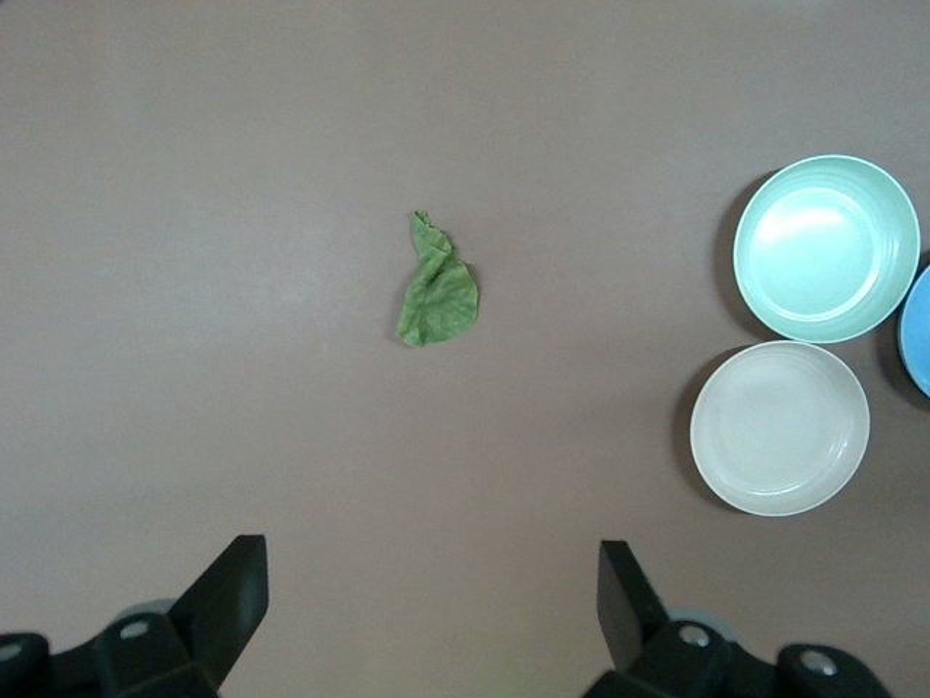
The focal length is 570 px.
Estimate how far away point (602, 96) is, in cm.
60.4
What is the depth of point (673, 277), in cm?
62.5
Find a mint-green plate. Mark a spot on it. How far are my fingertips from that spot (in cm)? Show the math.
Where the fingertips would meet: pixel (434, 568), depth ≈ 16.4 cm
Mint-green plate: pixel (829, 233), depth ≈ 61.4 cm
Forward = object depth − fingertip depth = 61.4 − 16.4 = 45.0 cm
Right of the fingertips ≈ 40.5 cm
Down from the fingertips ≈ -19.6 cm
Straight-line distance = √(forward² + right² + down²) = √(45.0² + 40.5² + (-19.6)²) = 63.6 cm
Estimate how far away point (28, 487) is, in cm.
65.2
